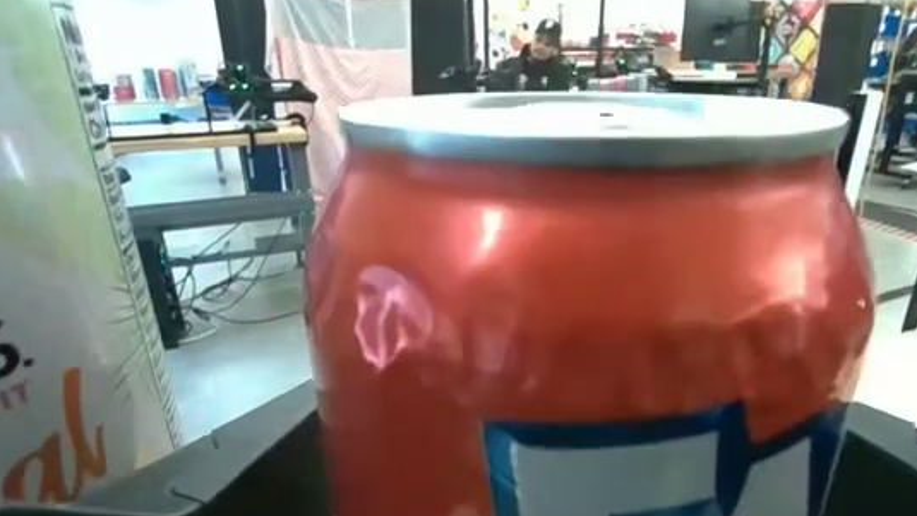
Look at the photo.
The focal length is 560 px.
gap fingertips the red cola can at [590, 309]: 5.7 cm
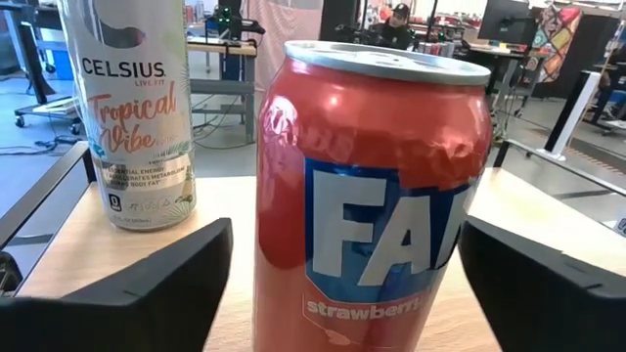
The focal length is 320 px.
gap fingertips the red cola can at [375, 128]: 5.1 cm
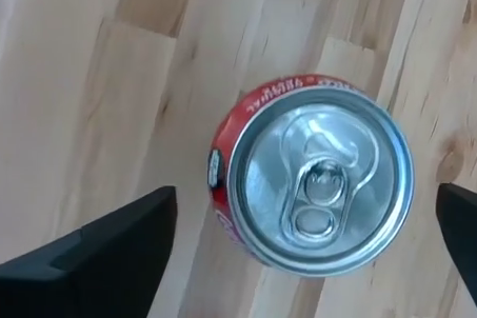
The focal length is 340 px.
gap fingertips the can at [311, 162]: 2.0 cm
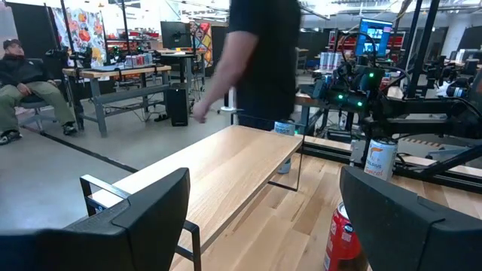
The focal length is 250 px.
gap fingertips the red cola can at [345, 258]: 33.3 cm
